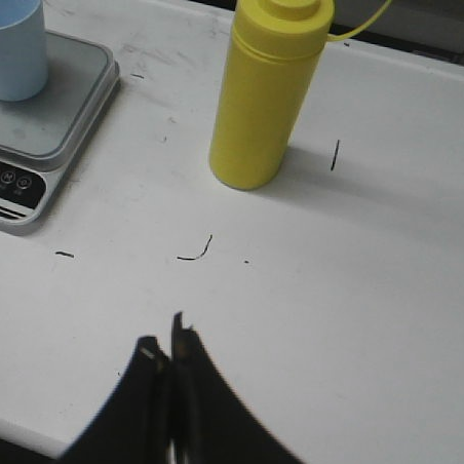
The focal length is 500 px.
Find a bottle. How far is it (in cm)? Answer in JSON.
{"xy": [278, 40], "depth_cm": 31.2}
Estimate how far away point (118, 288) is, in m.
0.399
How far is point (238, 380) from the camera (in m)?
0.366
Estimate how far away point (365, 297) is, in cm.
40.3
